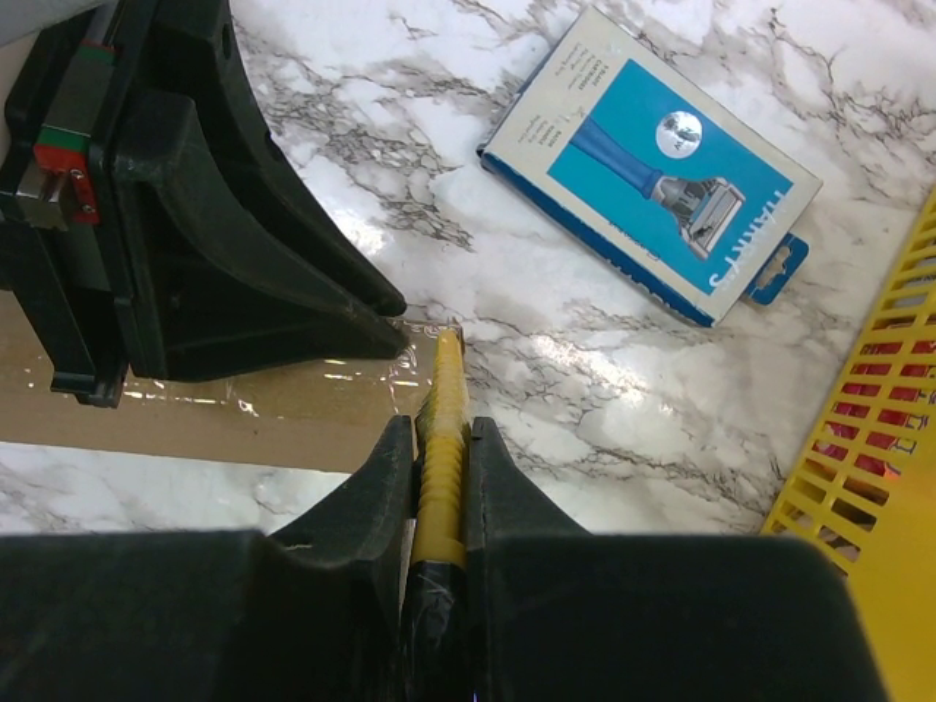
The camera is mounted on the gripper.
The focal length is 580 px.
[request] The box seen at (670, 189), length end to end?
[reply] around 21.2 centimetres
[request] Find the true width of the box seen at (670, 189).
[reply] around 12.0 centimetres
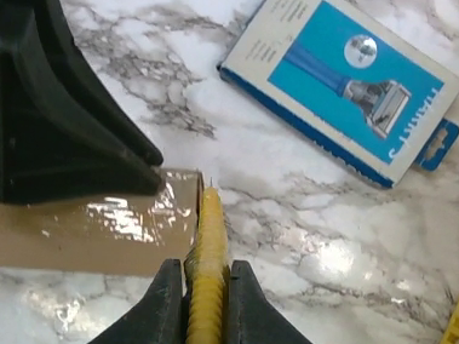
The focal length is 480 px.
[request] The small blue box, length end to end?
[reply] around 21.3 centimetres
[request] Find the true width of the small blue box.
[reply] around 11.9 centimetres
